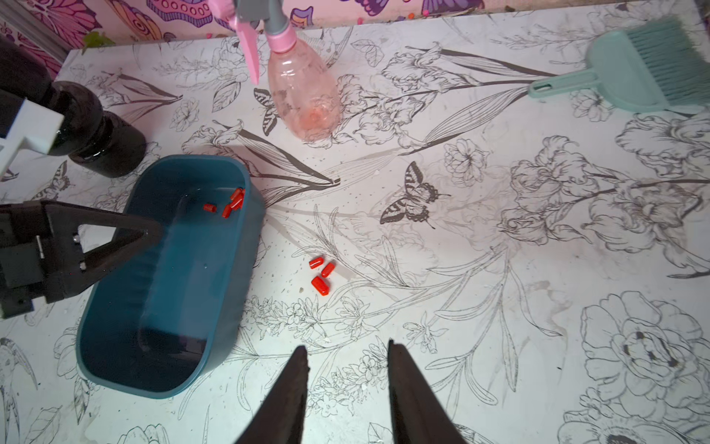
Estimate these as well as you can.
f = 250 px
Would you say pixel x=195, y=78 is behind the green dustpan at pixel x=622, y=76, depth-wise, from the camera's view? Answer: yep
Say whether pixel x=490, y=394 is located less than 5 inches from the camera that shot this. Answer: nope
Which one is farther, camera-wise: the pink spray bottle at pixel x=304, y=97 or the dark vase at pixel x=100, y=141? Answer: the dark vase
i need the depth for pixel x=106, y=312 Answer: 11.4 inches
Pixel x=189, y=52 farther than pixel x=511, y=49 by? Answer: 4.8 inches
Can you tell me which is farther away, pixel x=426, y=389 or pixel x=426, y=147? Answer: pixel x=426, y=147
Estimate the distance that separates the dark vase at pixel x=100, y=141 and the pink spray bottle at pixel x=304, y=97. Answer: 12.7 inches
